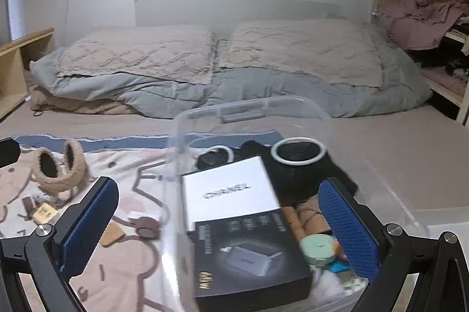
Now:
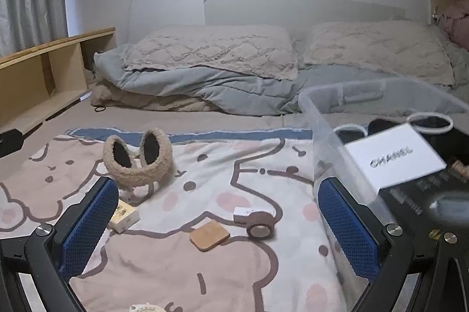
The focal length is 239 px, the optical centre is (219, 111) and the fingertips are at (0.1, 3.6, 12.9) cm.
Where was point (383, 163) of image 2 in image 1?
[217, 195]
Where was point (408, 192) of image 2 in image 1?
[213, 231]
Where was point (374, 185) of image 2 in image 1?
[189, 219]
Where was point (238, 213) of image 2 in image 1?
[132, 216]
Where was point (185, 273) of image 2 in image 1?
[91, 263]
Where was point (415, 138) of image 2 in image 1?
[259, 173]
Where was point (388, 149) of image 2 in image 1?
[226, 183]
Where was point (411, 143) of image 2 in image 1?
[252, 179]
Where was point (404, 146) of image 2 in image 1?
[242, 182]
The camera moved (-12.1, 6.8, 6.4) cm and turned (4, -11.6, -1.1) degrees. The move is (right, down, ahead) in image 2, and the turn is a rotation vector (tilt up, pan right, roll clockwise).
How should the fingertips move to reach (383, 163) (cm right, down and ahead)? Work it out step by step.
Match in image 1: (217, 195)
Lens distortion: too large to triangulate
Depth ≈ 19.8 cm
Right of the camera ≈ 16.9 cm
Down from the camera ≈ 5.3 cm
Offset = (right, down, depth) − fingertips = (16.9, 5.3, 19.8) − (0.1, 3.6, 12.9) = (16.8, 1.7, 6.9) cm
Would closing now pinch that exact spot? no
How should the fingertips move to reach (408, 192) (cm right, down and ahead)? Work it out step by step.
Match in image 1: (213, 231)
Lens distortion: too large to triangulate
Depth ≈ 14.1 cm
Right of the camera ≈ 15.6 cm
Down from the camera ≈ 6.7 cm
Offset = (right, down, depth) − fingertips = (15.6, 6.7, 14.1) − (0.1, 3.6, 12.9) = (15.5, 3.1, 1.2) cm
Would closing now pinch that exact spot? no
